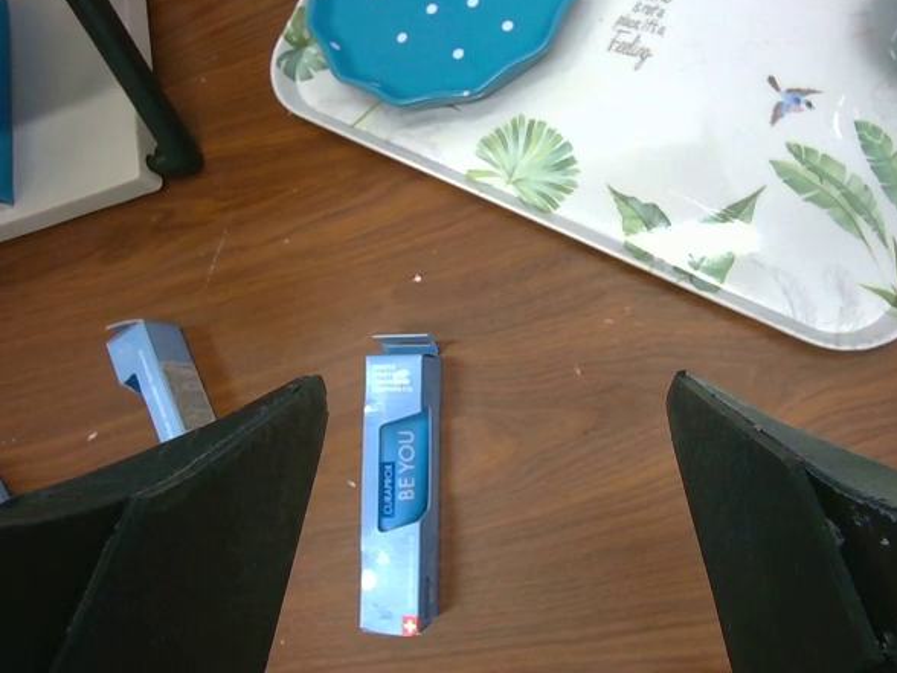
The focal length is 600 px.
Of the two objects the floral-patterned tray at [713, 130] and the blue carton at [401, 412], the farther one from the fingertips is the floral-patterned tray.
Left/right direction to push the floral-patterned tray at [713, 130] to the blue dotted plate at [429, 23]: left.
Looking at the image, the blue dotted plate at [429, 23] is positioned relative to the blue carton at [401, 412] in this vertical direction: up.
